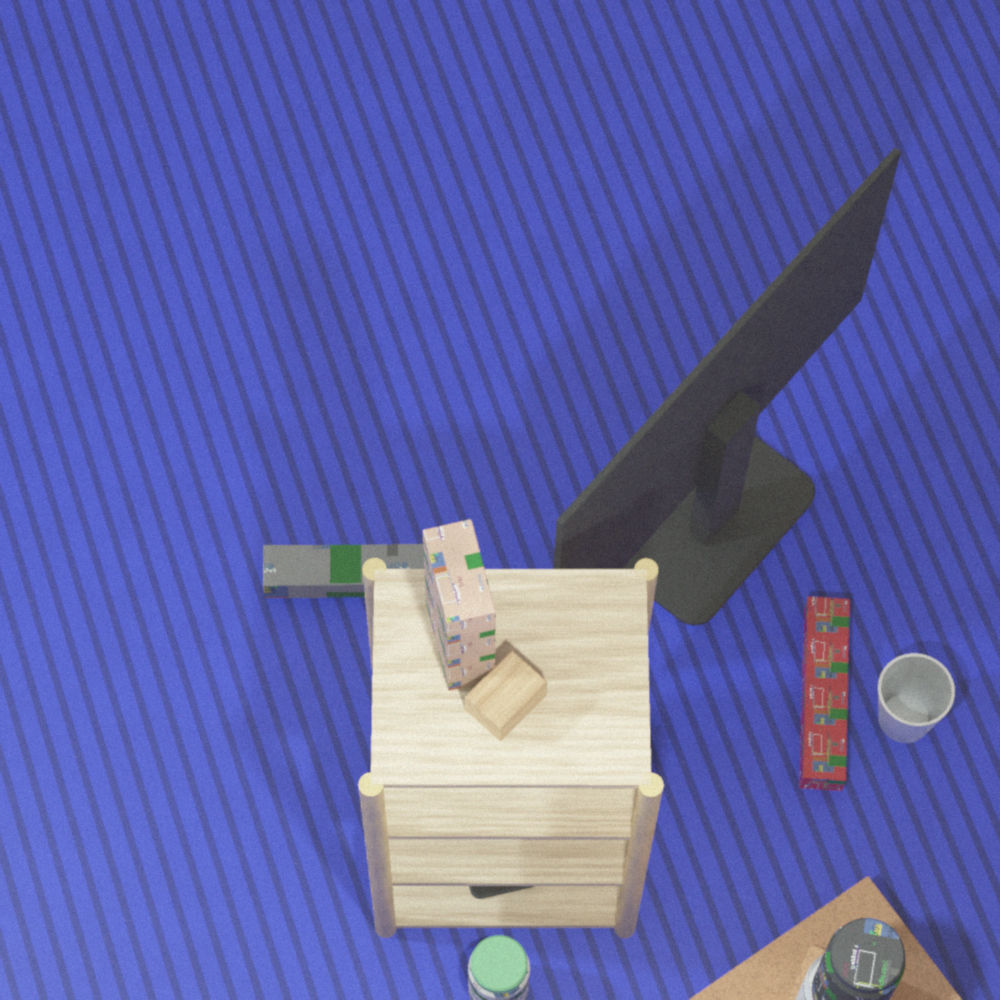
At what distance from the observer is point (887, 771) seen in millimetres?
3081

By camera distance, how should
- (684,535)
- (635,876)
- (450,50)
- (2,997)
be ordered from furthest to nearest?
(450,50) → (684,535) → (2,997) → (635,876)

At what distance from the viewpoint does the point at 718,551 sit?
3.17 meters

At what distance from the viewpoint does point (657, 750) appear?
121.57 inches

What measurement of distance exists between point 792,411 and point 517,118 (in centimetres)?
47.6

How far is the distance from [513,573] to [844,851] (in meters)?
0.61

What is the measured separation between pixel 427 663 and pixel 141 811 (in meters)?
0.57

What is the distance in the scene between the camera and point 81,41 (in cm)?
342.0

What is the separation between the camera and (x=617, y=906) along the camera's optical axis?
3.01 meters

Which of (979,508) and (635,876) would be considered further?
(979,508)

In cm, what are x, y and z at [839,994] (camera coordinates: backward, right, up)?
(-263.3, 30.3, -44.1)

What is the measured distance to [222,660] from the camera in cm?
312.3

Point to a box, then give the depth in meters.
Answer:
(329, 568), 3.125 meters

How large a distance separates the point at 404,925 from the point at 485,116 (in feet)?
3.14

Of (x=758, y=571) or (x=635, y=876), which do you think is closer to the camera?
(x=635, y=876)

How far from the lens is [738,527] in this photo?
125.08 inches

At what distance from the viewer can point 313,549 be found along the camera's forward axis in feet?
10.28

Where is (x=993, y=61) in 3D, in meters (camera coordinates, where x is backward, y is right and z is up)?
(-3.420, 0.572, 0.508)
